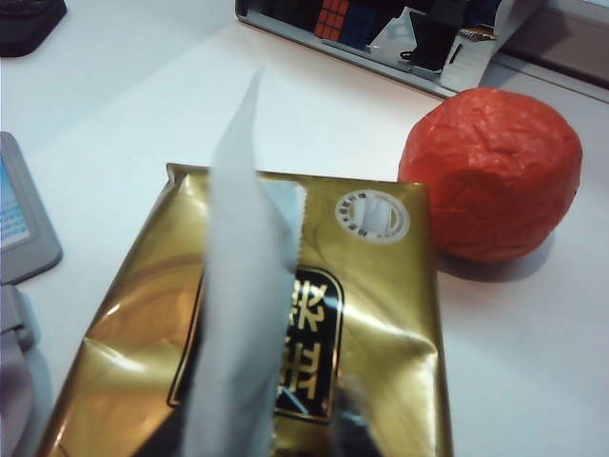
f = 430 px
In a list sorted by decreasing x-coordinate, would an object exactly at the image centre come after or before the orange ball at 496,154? after
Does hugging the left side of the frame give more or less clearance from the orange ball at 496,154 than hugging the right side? more
